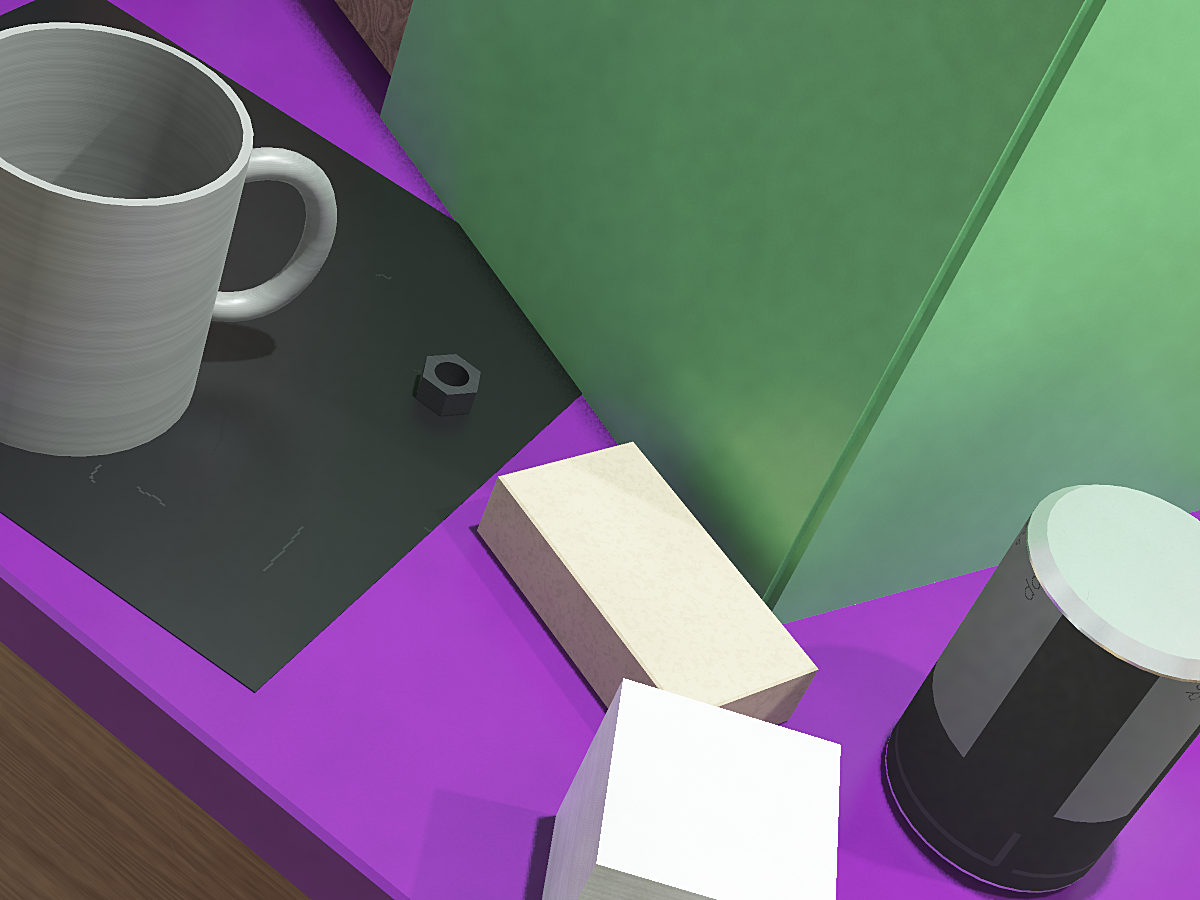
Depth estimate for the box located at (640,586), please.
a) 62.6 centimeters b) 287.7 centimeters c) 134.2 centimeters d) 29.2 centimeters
a
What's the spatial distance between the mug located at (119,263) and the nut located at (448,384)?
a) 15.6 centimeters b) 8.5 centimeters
a
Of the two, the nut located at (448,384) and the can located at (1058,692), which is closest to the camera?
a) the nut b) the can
b
